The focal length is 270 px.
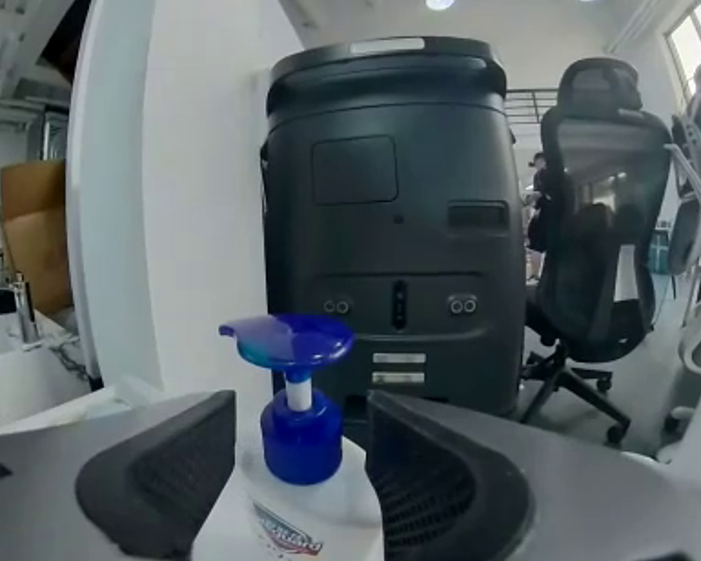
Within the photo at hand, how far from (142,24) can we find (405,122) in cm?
44.1

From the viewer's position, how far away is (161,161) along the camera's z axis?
25.6cm

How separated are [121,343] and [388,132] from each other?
1.819ft

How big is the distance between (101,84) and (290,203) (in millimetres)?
385

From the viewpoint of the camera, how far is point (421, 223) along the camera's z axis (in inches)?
18.91

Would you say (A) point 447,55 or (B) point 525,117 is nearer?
(A) point 447,55

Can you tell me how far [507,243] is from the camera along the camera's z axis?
49.0 centimetres

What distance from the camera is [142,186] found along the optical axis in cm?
23.8

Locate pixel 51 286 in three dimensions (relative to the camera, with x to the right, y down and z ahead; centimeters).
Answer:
(-129.8, 6.1, 78.5)

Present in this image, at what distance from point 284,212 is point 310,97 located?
0.753ft

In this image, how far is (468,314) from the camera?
0.504 meters

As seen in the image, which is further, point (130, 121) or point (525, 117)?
point (525, 117)

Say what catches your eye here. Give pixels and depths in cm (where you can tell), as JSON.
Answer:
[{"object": "soap dispenser", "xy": [294, 532]}, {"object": "black machine", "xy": [388, 214], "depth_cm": 48.1}]

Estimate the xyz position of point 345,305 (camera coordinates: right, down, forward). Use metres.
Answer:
(-0.010, 0.046, 0.515)

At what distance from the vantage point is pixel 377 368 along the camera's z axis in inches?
20.76

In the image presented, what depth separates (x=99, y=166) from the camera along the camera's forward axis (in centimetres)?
26.3

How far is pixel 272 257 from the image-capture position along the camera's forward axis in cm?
53.3

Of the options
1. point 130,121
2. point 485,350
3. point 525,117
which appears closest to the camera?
point 130,121
